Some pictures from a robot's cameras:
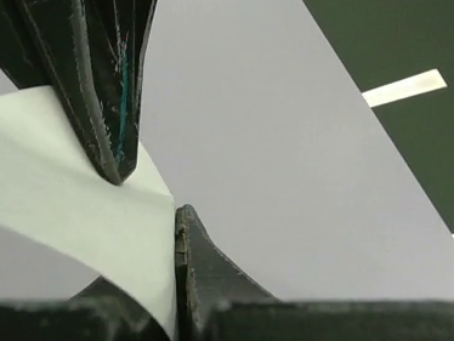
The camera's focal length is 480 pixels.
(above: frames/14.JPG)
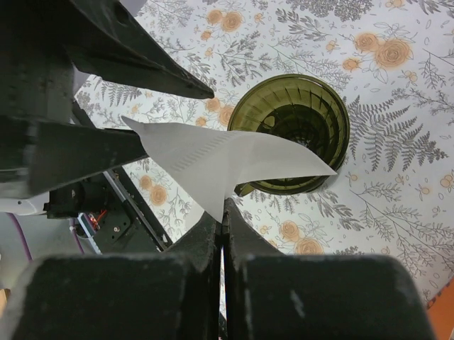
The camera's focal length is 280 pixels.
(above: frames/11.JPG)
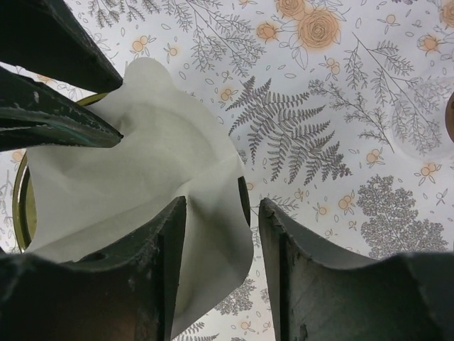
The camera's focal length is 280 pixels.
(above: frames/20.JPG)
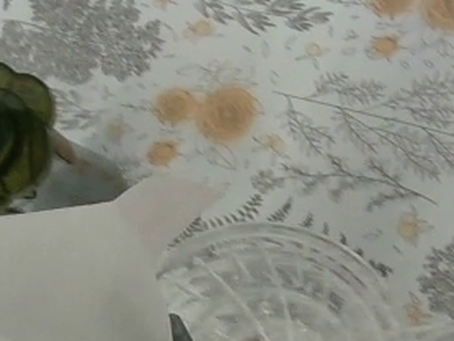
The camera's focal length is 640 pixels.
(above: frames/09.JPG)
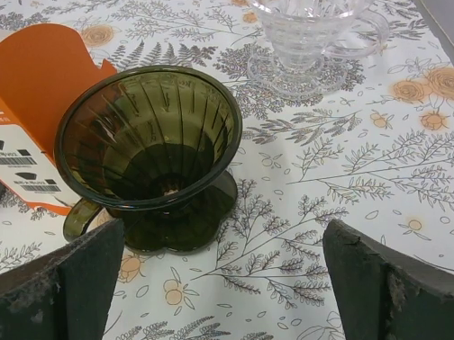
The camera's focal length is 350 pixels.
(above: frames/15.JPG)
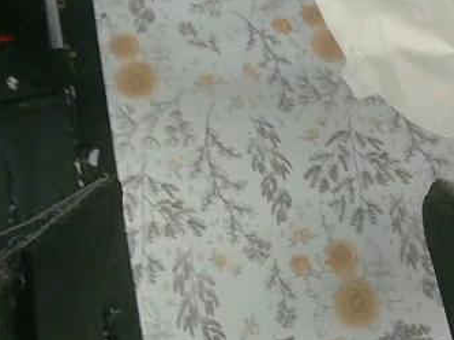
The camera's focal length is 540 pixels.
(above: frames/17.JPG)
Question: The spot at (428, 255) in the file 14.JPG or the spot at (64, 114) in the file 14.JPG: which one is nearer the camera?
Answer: It looks like the spot at (64, 114) in the file 14.JPG is nearer.

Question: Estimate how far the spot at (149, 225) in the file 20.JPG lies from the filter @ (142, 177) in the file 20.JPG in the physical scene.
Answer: They're about 0.046 m apart.

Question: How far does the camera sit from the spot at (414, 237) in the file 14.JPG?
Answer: It's roughly 0.765 m from the lens.

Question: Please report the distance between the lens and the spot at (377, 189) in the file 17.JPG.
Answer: The depth is 0.497 m.

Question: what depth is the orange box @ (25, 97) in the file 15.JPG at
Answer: It's about 0.187 m away.

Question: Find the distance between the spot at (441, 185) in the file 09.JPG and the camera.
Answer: 0.429 m from the camera.

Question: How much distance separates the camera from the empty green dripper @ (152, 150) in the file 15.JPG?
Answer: 0.257 m from the camera.

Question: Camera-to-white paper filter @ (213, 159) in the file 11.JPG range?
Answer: 0.122 m.

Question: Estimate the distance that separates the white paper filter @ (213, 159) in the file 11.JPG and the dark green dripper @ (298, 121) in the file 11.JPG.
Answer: roughly 0.188 m

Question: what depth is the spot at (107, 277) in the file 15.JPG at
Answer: It's 0.128 m away.

